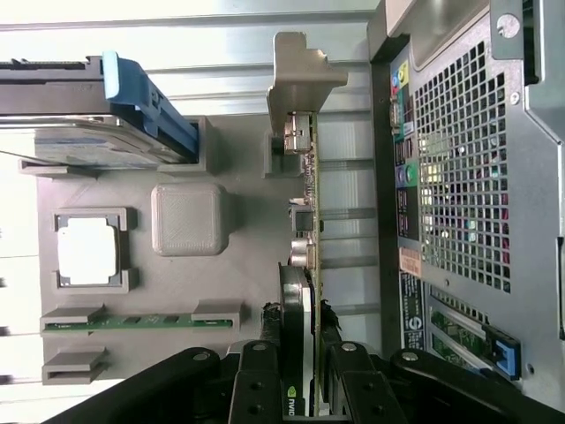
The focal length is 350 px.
Query: What's the z-distance of the point at <500, 66> from the camera? Use mm. Leave out the unit.
Result: 143
Query: The point at <237, 402> closer than the point at <18, 38>? (Y/N)
Result: Y.
Query: If I'm looking through this camera, how far away is the point at <506, 61>? Use mm. Leave out the unit.
Result: 139
